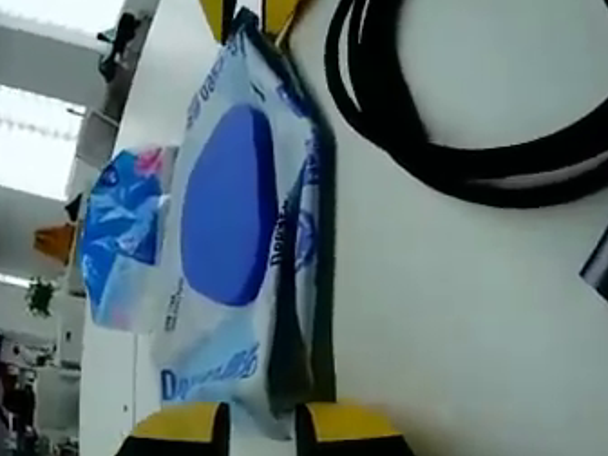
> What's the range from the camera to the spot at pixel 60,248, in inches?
113.4 in
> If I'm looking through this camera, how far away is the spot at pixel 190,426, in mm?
89 mm
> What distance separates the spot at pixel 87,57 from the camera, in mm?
2330 mm
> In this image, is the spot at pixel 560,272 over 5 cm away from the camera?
Yes
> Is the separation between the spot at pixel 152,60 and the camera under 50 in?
Yes
